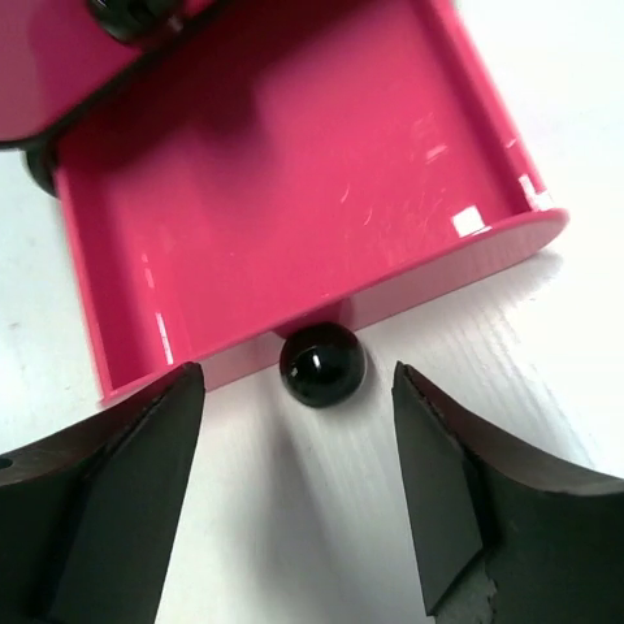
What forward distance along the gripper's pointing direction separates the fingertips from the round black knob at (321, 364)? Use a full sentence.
Moving straight along its axis, the tool tip reaches the level of the round black knob at (321, 364) after 1.3 centimeters.
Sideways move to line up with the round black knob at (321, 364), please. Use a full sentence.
To be in line with the round black knob at (321, 364), the fingertips should slide 0.7 centimeters right.
